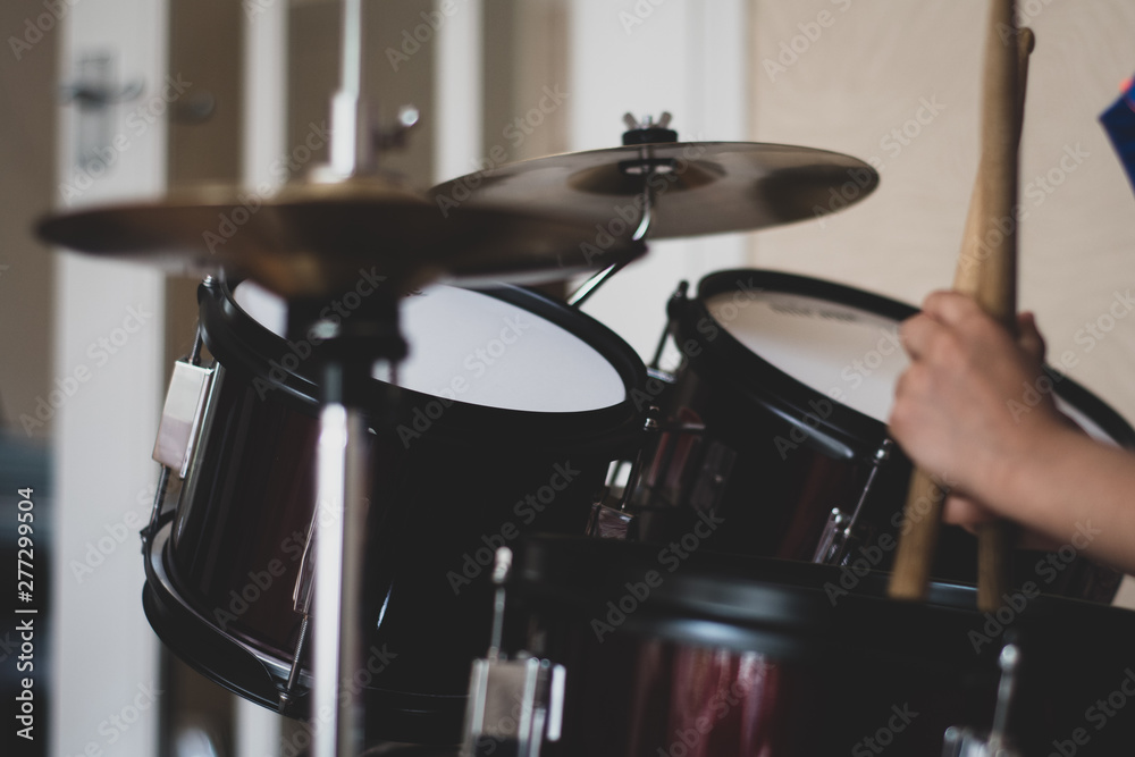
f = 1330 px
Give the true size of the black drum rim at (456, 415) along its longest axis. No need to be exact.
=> 25 cm
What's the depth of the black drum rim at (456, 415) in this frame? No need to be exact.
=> 72 cm
